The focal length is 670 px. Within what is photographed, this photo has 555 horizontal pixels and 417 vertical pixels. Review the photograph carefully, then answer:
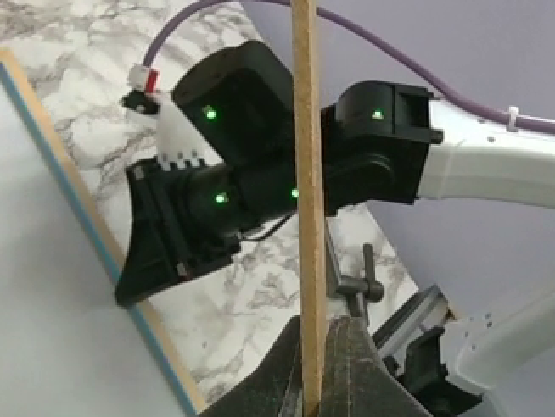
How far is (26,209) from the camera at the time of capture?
0.575 metres

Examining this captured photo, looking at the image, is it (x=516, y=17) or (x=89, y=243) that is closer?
(x=89, y=243)

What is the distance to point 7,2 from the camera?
68.0 centimetres

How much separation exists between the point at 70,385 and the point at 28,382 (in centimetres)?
3.2

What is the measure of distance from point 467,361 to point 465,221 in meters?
0.361

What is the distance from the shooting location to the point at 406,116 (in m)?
0.449

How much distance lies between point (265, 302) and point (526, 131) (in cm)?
36.0

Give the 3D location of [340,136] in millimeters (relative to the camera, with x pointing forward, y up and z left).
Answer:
(440, 47, -42)

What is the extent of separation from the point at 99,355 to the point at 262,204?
0.190 meters

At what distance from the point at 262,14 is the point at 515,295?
0.600 metres

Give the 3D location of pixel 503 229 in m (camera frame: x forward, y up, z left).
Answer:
(0.905, -0.029, -0.317)

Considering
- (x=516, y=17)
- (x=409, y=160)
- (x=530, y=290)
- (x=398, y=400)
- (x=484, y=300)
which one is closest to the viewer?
(x=398, y=400)

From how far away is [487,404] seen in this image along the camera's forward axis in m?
0.925

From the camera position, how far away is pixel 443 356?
63.2 centimetres

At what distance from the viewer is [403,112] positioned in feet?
1.478

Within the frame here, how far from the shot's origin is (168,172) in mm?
517

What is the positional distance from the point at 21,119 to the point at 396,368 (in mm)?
506

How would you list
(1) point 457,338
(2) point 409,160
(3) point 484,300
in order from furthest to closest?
(3) point 484,300 → (1) point 457,338 → (2) point 409,160

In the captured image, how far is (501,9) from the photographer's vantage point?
0.826 m

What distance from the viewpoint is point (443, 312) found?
0.971 m

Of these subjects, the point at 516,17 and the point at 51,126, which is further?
the point at 516,17

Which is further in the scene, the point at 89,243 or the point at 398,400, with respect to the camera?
the point at 89,243

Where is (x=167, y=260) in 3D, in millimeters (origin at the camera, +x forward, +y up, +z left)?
(525, -41, 84)
